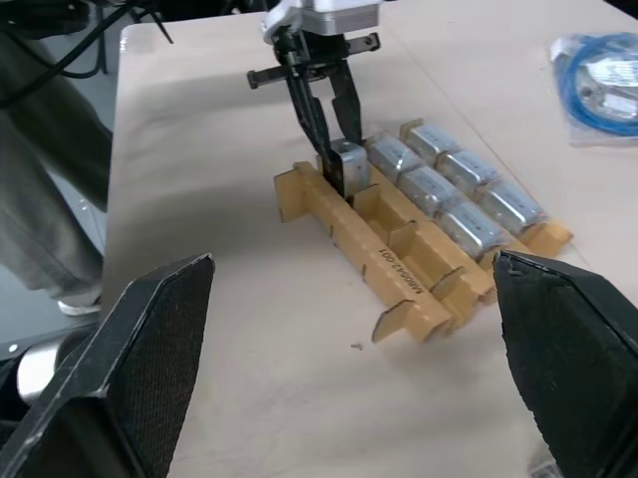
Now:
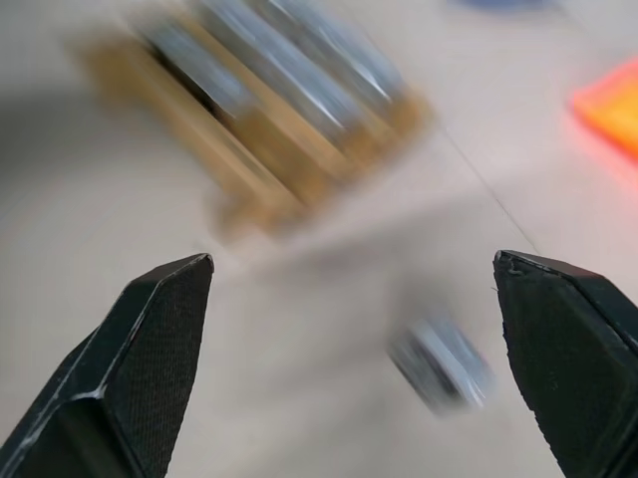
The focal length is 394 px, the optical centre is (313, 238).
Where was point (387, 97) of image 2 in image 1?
[525, 221]
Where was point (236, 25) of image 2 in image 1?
[393, 155]
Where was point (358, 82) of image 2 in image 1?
[497, 205]
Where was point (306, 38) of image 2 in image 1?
[450, 165]
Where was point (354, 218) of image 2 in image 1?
[488, 327]
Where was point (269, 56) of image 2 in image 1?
[420, 181]
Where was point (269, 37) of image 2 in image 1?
[420, 165]
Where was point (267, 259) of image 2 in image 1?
[407, 356]
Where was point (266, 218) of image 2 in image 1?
[413, 321]
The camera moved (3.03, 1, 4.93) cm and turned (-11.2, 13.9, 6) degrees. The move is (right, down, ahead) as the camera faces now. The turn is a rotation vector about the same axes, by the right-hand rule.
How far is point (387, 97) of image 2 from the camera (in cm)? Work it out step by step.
Match in image 1: (525, 221)
Lens distortion: small
Without the rotation = (525, 221) rotated by (11.2, -13.9, -6) degrees = (412, 131)
Disparity in y = 131 - 97 = 34 px
Pixels from centre = 131 - 238 = -107 px
Depth = (focal length * move down - pixels from centre * move ahead) / disparity = (394 * 1 - (-107) * 4.93) / 34 = (394 - (-527.51)) / 34 = 921.51 / 34 = 27.1 cm
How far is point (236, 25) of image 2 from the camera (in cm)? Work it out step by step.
Match in image 1: (393, 155)
Lens distortion: small
Without the rotation = (393, 155) rotated by (11.2, -13.9, -6) degrees = (284, 69)
Disparity in x = 284 - 236 = 48 px
Pixels from centre = 284 - 313 = -29 px
Depth = (focal length * move right - pixels from centre * move ahead) / disparity = (394 * 3.03 - (-29) * 4.93) / 48 = (1193.82 - (-142.97)) / 48 = 1336.79 / 48 = 27.8 cm
